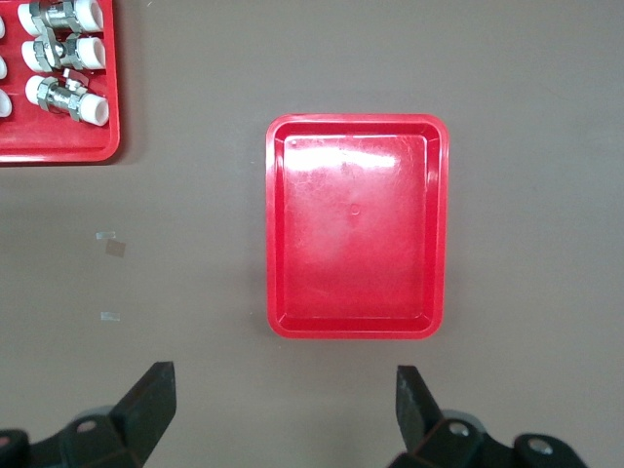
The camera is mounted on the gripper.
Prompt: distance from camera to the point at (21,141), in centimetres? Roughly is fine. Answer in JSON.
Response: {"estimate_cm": 58}

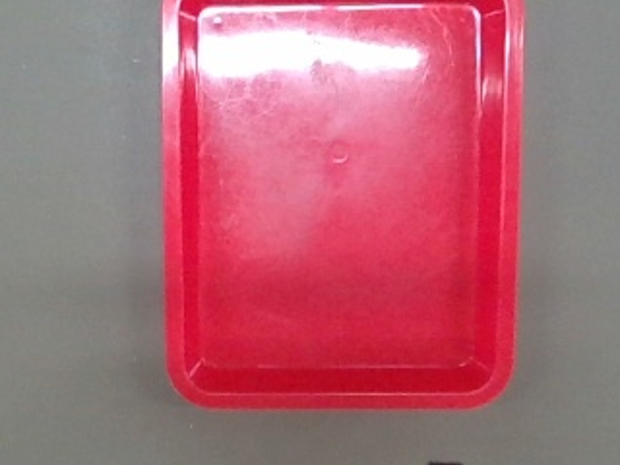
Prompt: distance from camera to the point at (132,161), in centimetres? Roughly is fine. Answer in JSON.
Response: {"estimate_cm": 58}

